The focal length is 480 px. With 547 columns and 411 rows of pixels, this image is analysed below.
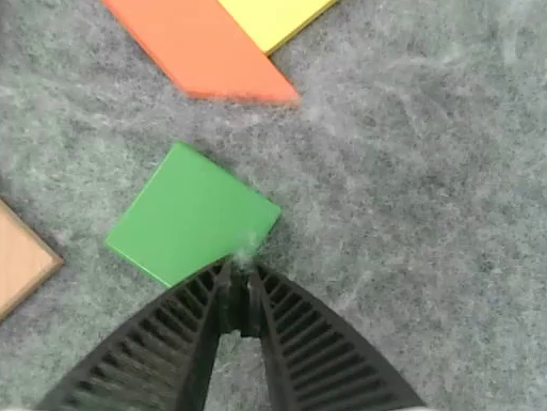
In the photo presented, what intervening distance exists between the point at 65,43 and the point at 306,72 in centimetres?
7.2

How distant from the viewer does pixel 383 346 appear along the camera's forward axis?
14.5 cm

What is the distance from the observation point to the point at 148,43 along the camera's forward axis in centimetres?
13.7

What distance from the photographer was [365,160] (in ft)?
0.496

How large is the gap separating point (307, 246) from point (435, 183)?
47mm

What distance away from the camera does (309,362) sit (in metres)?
0.093

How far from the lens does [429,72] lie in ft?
0.522

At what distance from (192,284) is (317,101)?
0.072 meters

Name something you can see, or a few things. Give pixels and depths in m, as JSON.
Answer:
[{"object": "green square", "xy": [194, 215], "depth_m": 0.132}]

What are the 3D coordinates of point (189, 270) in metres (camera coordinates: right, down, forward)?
(-0.023, 0.018, 0.130)

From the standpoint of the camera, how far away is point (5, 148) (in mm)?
134

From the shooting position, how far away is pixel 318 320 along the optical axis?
104mm

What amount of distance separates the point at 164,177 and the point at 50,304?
0.150ft

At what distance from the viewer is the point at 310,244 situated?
0.145m

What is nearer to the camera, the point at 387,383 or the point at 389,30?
the point at 387,383

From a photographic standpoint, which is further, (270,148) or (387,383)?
(270,148)

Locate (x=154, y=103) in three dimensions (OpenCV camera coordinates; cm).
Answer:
(-3.5, -3.0, 14.2)

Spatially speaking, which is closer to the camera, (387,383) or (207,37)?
(387,383)
